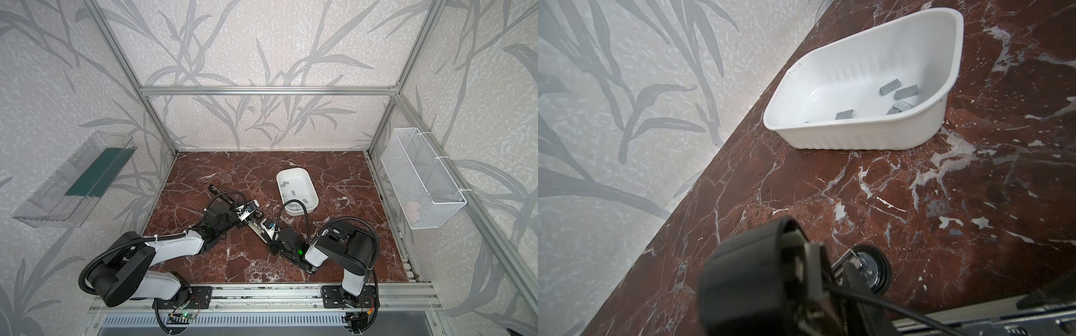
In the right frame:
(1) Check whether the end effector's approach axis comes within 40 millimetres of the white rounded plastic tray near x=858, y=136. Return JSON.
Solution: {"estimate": false}
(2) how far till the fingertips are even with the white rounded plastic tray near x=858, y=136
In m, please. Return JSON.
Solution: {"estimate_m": 0.144}
